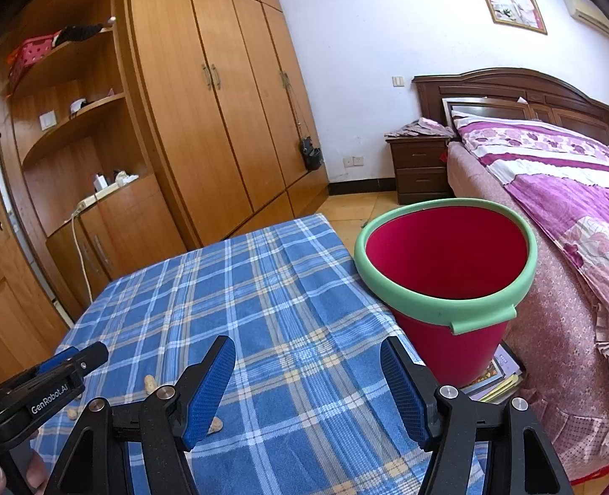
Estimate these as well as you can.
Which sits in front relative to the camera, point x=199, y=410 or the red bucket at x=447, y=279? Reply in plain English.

In the depth comparison of point x=199, y=410 and the red bucket at x=447, y=279, the closer one is point x=199, y=410.

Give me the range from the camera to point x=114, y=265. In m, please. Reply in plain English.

In this image, the depth of point x=114, y=265 is roughly 0.789 meters.

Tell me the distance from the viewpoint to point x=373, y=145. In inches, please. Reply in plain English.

Along the camera's viewing axis, point x=373, y=145 is 80.9 inches out.

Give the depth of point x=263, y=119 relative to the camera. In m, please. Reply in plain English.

The camera sees point x=263, y=119 at a depth of 1.419 meters.

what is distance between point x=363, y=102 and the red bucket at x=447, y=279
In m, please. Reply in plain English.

The estimated distance from the red bucket at x=447, y=279 to point x=363, y=102 is 1.941 meters.

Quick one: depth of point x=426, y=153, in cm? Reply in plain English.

Measured from the camera, point x=426, y=153 is 160.5 centimeters away.

